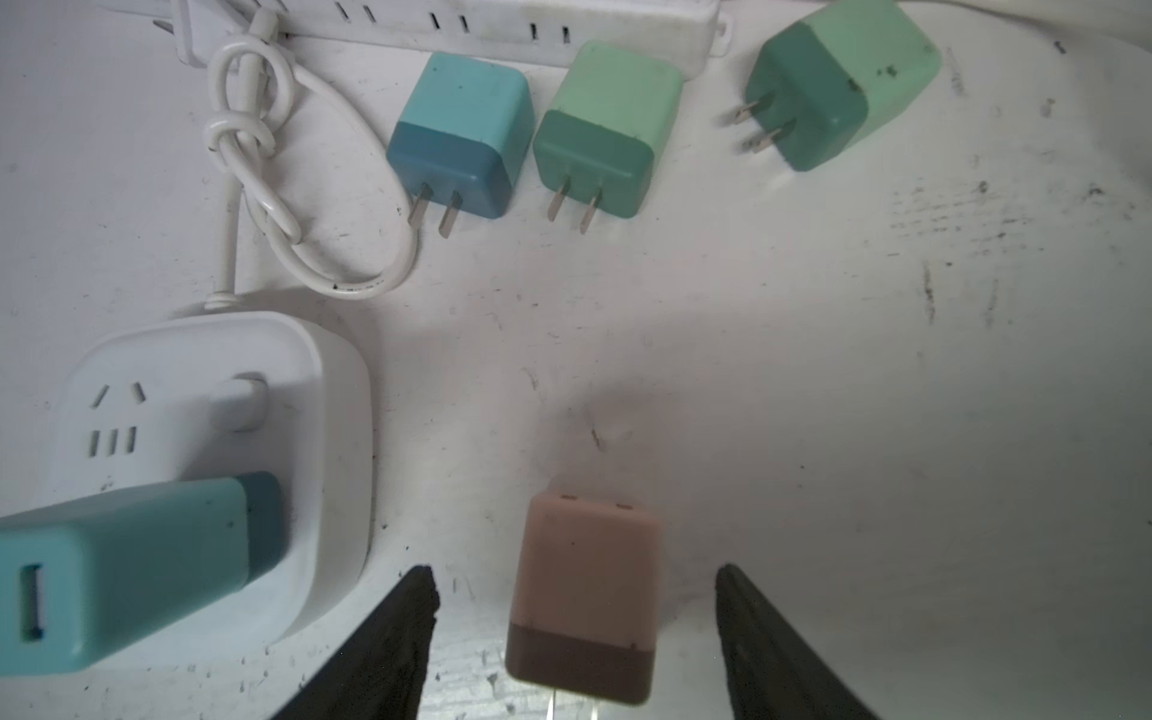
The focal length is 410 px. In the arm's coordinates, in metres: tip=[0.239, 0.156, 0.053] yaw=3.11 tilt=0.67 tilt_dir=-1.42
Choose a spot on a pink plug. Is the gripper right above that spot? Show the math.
Pink plug: at (585, 593)
Spot straight below the gripper: (576, 568)
Gap right in the picture ~ 0.002 m
Gap up in the picture ~ -0.006 m
Picture right, in the arm's axes = (cos(yaw), sin(yaw)) = (cos(3.11), sin(3.11)) = (-1.000, 0.032)
Picture up, in the arm's axes = (-sin(yaw), cos(yaw)) = (-0.032, -1.000)
Move = gap right * picture right + gap up * picture up = 0.002 * (-1.000, 0.032) + (-0.006) * (-0.032, -1.000) = (-0.002, 0.006) m
Target = tip + move = (0.239, 0.156) + (-0.002, 0.006) = (0.237, 0.162) m
Distance to move = sqrt((-0.002)**2 + 0.006**2) = 0.006 m
Lined up (within 0.02 m)? 0.006 < 0.02, so yes
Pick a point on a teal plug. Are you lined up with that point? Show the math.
Teal plug: at (125, 561)
Spot straight below the gripper: (576, 568)
Gap right in the picture ~ -0.080 m
Gap up in the picture ~ 0.010 m
Picture right, in the arm's axes = (cos(yaw), sin(yaw)) = (cos(3.11), sin(3.11)) = (-1.000, 0.032)
Picture up, in the arm's axes = (-sin(yaw), cos(yaw)) = (-0.032, -1.000)
Move = gap right * picture right + gap up * picture up = -0.080 * (-1.000, 0.032) + 0.010 * (-0.032, -1.000) = (0.080, -0.013) m
Target = tip + move = (0.239, 0.156) + (0.080, -0.013) = (0.319, 0.143) m
Distance to move = sqrt(0.080**2 + (-0.013)**2) = 0.081 m
Lined up (within 0.02 m)? 0.081 >= 0.02, so no
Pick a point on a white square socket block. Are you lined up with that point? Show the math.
White square socket block: at (186, 386)
Spot straight below the gripper: (576, 568)
Gap right in the picture ~ -0.126 m
Gap up in the picture ~ 0.047 m
Picture right, in the arm's axes = (cos(yaw), sin(yaw)) = (cos(3.11), sin(3.11)) = (-1.000, 0.032)
Picture up, in the arm's axes = (-sin(yaw), cos(yaw)) = (-0.032, -1.000)
Move = gap right * picture right + gap up * picture up = -0.126 * (-1.000, 0.032) + 0.047 * (-0.032, -1.000) = (0.124, -0.051) m
Target = tip + move = (0.239, 0.156) + (0.124, -0.051) = (0.363, 0.105) m
Distance to move = sqrt(0.124**2 + (-0.051)**2) = 0.134 m
Lined up (within 0.02 m)? 0.134 >= 0.02, so no
